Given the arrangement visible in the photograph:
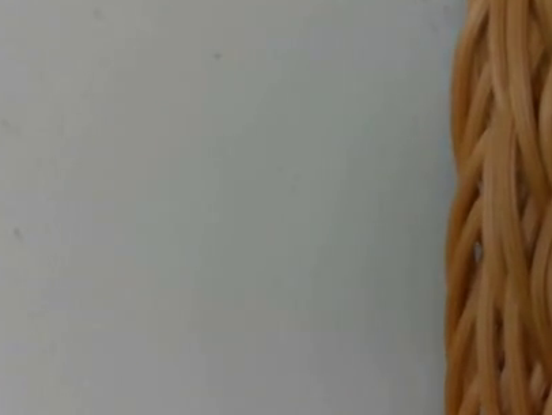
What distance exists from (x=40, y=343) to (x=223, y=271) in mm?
38

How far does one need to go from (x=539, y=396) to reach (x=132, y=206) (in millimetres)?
80

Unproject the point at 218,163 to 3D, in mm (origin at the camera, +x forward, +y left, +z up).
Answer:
(166, 11, 9)

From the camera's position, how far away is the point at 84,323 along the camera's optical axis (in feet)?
0.505

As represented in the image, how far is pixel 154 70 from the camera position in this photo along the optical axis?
0.158 m

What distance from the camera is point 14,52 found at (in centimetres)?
14.5

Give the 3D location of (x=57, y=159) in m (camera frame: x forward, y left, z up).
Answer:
(0.150, 0.039, 0.008)

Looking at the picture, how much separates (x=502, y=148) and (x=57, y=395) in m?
0.089

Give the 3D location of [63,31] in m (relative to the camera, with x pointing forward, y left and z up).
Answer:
(0.149, 0.037, 0.030)

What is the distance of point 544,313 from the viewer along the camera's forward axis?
120 millimetres

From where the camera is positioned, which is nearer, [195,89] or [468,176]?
[468,176]

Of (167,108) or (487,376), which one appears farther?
(167,108)

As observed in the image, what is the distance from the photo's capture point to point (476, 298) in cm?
13.9

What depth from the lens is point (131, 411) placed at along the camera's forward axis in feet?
0.523

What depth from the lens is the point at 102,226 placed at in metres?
0.155

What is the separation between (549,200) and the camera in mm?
121

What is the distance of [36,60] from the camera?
14.7cm

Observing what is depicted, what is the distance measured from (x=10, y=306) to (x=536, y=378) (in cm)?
8.9

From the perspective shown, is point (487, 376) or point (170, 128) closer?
point (487, 376)

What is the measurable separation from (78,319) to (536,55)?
9.1 centimetres
